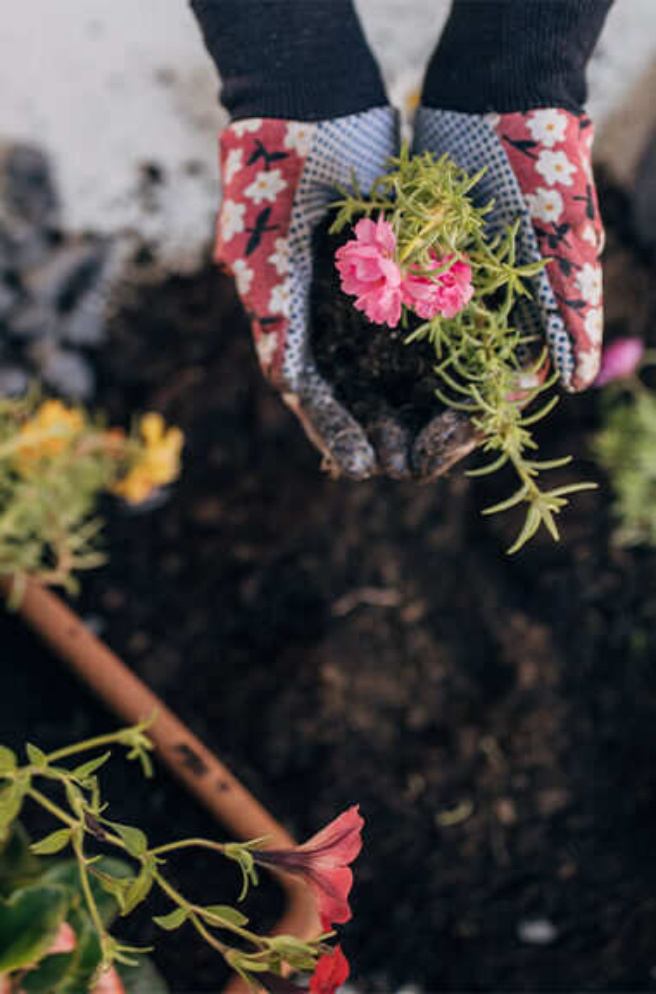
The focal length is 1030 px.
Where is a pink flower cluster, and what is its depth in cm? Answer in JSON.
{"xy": [397, 282], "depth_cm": 42.4}
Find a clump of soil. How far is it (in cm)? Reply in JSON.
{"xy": [368, 351], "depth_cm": 54.9}
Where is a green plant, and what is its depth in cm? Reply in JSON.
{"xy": [480, 325], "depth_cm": 51.9}
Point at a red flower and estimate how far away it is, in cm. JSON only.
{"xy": [323, 865], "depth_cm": 42.6}
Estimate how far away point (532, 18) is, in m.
0.566
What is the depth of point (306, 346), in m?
0.589
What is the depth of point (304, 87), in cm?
57.7
